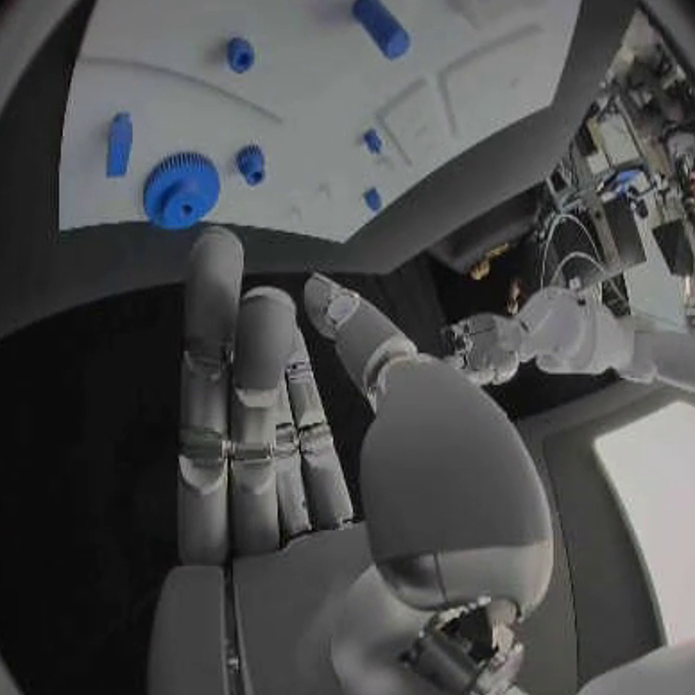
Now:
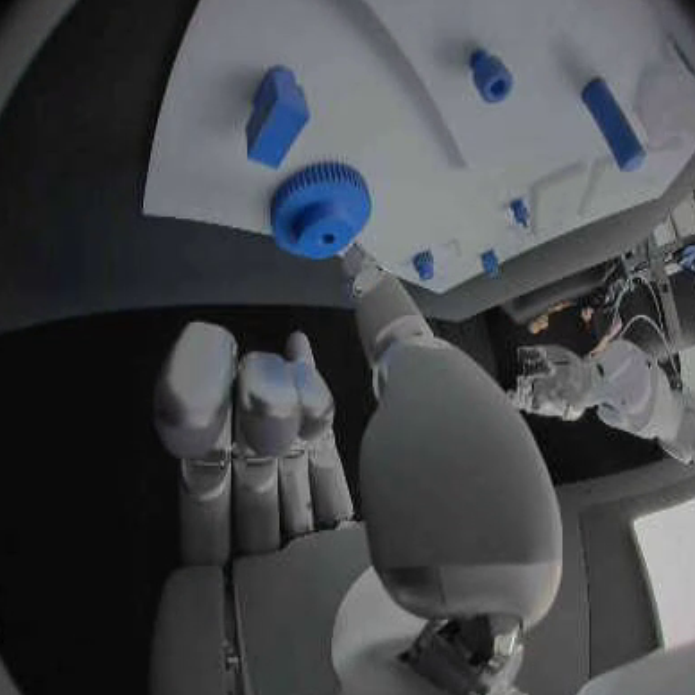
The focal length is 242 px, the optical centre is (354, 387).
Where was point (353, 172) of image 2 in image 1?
[194, 155]
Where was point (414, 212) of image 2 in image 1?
[267, 169]
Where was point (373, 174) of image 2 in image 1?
[214, 150]
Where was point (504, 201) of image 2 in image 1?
[355, 136]
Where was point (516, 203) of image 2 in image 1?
[368, 135]
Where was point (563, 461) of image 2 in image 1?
[516, 402]
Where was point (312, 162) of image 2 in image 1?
[163, 158]
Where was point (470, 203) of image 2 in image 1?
[318, 147]
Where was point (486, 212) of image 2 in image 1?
[342, 152]
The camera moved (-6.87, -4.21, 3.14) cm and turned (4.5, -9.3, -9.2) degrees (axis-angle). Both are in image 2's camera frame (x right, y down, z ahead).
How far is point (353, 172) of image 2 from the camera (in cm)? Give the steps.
In image 1: (194, 155)
Lens distortion: too large to triangulate
Depth: about 11.1 cm
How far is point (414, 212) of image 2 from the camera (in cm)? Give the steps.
In image 1: (267, 169)
Lens distortion: too large to triangulate
Depth: about 16.2 cm
